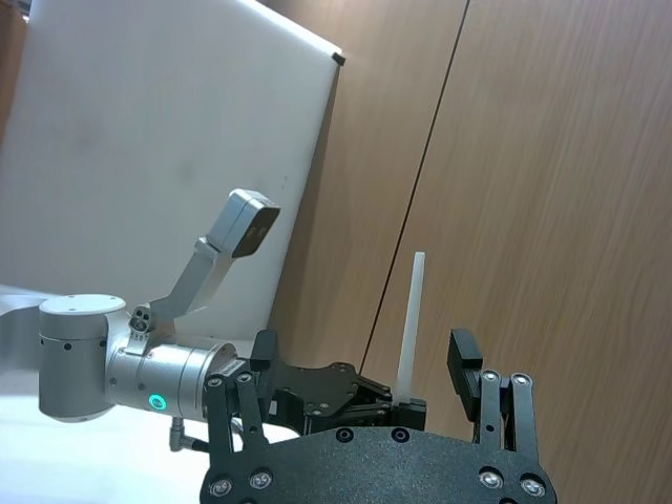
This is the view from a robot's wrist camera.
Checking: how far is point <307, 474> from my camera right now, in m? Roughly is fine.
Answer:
Somewhere near 0.10 m.
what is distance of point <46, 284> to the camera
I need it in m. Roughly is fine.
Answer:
Approximately 0.75 m.
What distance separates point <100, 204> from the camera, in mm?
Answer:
The camera is 762 mm from point <100, 204>.
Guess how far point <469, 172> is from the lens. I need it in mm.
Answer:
557 mm from the camera.
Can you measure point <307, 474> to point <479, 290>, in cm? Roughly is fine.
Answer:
45 cm or so.
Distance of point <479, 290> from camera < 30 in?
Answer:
Yes
